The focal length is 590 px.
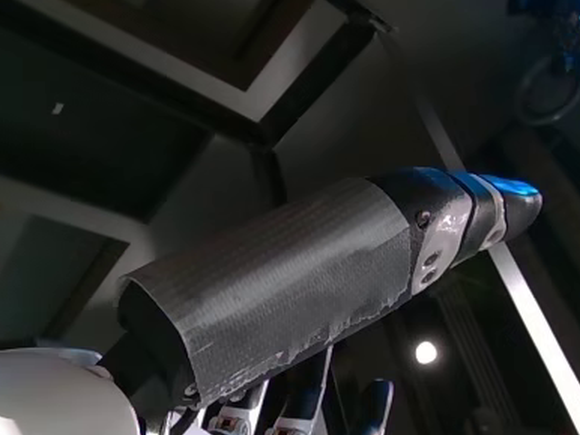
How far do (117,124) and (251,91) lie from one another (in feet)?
2.702

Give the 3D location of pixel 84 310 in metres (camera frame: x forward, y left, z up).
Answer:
(4.371, 1.558, -0.707)

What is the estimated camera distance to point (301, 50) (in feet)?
10.342

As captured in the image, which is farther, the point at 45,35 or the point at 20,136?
the point at 20,136

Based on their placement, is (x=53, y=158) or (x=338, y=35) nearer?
(x=338, y=35)

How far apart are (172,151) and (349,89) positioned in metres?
1.115

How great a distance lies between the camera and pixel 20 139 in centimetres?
341.6

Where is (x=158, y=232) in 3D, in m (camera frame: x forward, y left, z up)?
(4.011, 0.899, -0.106)

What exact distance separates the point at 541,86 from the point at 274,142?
8.513 feet

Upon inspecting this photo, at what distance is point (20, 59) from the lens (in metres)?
3.086

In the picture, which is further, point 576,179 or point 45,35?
point 576,179

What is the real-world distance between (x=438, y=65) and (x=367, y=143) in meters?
0.645

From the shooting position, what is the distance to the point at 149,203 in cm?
385.4

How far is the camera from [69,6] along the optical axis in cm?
277.7

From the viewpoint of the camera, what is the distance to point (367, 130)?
3.649 m

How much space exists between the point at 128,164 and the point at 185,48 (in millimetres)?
843

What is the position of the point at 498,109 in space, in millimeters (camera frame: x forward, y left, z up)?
(3546, -1204, 620)

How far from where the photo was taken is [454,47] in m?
3.227

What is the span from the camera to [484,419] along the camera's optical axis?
2.985m

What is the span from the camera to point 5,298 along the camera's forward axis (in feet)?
14.980

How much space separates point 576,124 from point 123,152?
2.556 metres
